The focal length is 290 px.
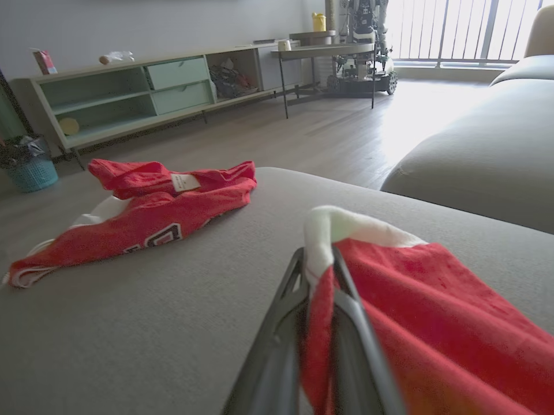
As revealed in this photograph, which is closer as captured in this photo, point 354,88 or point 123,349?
point 123,349

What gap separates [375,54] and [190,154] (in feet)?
5.67

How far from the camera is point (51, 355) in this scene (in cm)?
23.9

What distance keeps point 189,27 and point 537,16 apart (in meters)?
2.39

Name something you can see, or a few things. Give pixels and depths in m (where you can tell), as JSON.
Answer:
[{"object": "low sideboard", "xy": [132, 98]}, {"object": "blue wastebasket", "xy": [29, 173], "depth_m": 1.539}, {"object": "railed balcony window", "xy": [462, 29]}, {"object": "wood-plank floor", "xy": [312, 138], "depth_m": 1.700}]

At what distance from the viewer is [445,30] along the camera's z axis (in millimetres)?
2597

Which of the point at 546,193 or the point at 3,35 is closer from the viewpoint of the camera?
the point at 546,193

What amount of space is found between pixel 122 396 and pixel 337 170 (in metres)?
1.19

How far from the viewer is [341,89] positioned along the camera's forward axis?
256.7cm

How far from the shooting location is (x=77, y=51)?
6.097 feet

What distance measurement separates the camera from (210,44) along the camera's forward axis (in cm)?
232.3

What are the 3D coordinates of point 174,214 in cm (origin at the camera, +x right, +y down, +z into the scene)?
(-11.0, 0.7, 32.6)

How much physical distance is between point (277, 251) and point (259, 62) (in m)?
2.25

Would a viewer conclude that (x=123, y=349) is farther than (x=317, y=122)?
No

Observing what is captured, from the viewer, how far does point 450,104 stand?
1970 mm

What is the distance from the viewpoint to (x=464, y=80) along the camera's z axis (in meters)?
2.53

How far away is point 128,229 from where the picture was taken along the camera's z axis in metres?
0.33

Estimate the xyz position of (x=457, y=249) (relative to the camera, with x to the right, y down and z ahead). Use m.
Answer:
(0.168, 0.040, 0.248)
